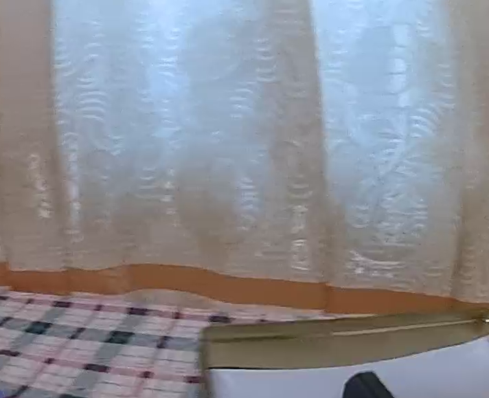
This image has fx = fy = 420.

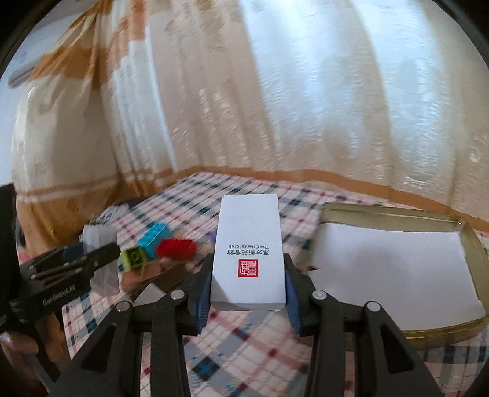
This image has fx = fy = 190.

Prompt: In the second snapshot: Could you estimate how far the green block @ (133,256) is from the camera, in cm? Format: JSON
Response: {"result_cm": 25.7}

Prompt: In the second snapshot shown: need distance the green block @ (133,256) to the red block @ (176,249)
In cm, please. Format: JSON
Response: {"result_cm": 7.5}

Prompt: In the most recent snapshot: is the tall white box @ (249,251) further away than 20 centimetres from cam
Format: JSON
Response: {"result": false}

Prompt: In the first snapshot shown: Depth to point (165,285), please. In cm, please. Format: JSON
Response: {"result_cm": 44.0}

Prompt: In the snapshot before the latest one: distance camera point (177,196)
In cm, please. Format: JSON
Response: {"result_cm": 44.1}

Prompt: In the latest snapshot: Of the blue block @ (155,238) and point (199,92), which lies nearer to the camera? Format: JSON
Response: {"result": "blue block @ (155,238)"}

